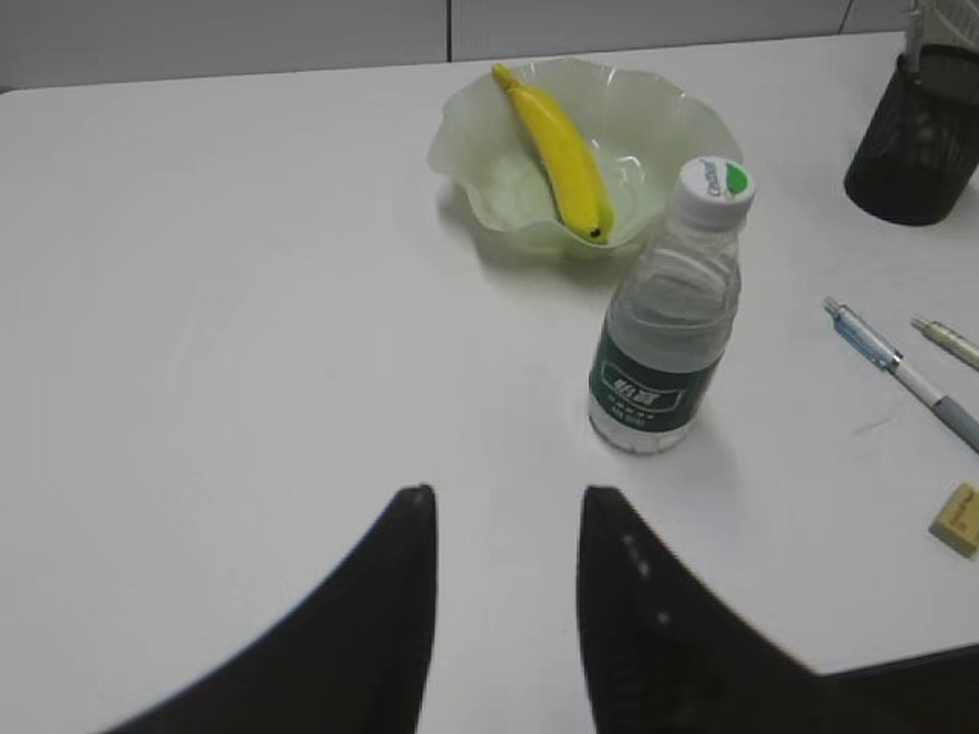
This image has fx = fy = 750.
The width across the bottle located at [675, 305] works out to 2 inches.
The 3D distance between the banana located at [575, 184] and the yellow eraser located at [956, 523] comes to 11 inches.
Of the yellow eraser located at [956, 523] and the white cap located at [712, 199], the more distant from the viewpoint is the yellow eraser.
